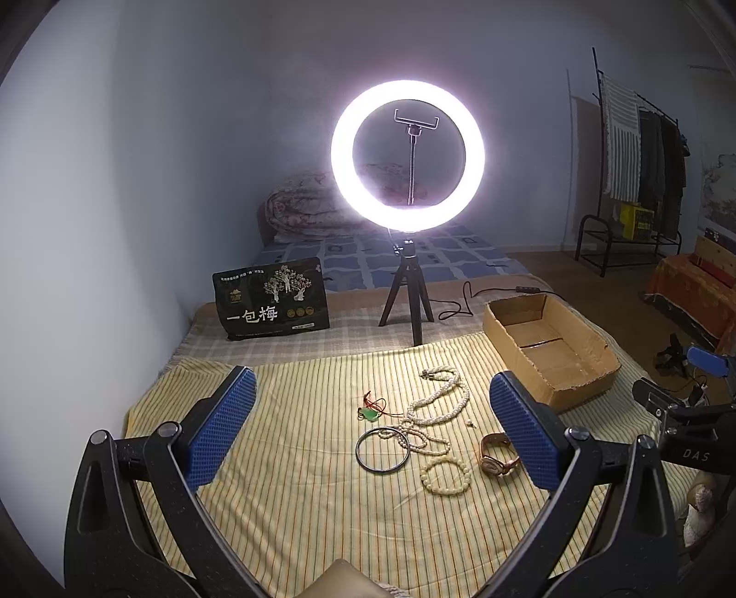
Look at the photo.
[request] distance camera the spot at pixel (179, 123)
Use m.
[reply] 0.52 meters or so.
[request] Please give distance of the spot at pixel (351, 211) from the spot at pixel (381, 63). Use m.
[reply] About 1.03 meters, straight-line.
[request] How much distance separates the camera from the spot at pixel (305, 117)? Use m.
[reply] 1.41 meters, roughly.
[request] the depth at the spot at pixel (351, 211)? Use m.
[reply] 1.26 meters, roughly.
[request] How far is the spot at pixel (230, 250) to the spot at pixel (496, 272)? Use m.
[reply] The distance is about 0.90 meters.
